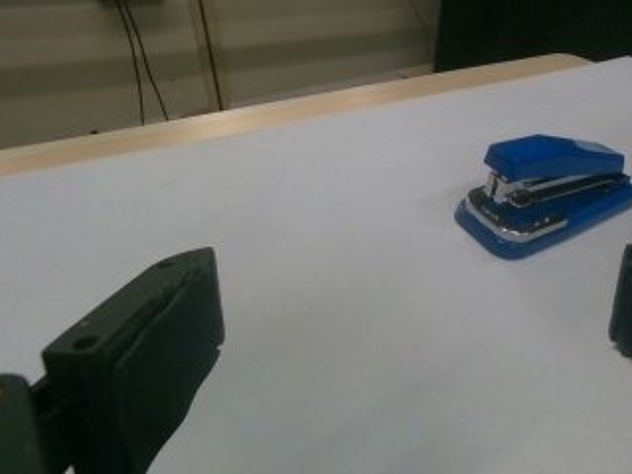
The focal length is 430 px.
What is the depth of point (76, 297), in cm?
22.0
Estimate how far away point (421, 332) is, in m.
0.212
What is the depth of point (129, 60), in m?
1.192
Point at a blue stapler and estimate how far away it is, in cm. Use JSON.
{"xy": [557, 186], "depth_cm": 27.1}
